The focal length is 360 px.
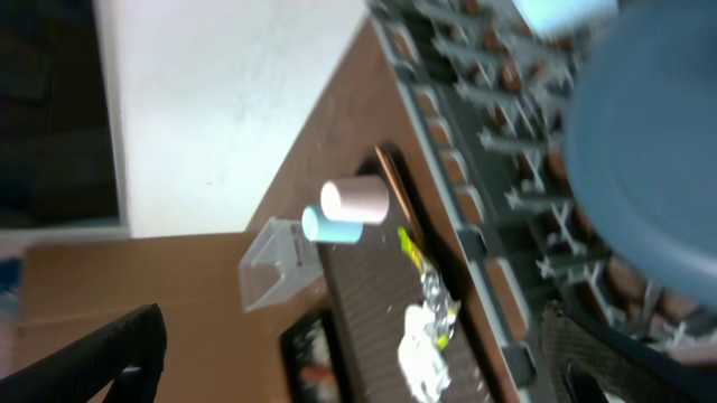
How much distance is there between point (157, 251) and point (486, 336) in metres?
1.103

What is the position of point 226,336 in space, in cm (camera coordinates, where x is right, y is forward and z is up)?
(-40.8, 115.1, -43.4)

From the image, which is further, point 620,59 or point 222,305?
point 222,305

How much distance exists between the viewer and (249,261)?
3.155ft

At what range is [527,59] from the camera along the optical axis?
339 millimetres

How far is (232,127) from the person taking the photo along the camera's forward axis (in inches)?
30.87

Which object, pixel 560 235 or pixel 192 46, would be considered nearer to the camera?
pixel 560 235

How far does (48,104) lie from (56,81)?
0.227ft

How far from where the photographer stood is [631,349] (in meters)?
0.068

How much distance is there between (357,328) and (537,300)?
0.390 metres

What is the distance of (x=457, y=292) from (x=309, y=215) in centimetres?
26.9

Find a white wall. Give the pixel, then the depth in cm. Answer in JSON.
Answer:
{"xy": [224, 101], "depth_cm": 70.8}

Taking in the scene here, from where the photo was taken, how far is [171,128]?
744 millimetres

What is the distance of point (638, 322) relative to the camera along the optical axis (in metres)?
0.272

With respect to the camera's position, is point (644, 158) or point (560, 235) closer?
point (644, 158)

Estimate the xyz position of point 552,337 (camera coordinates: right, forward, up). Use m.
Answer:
(0.047, 0.085, -0.033)

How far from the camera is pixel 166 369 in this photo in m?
0.087

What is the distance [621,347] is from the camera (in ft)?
0.225

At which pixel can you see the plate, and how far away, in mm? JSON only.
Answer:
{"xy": [651, 157], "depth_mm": 182}
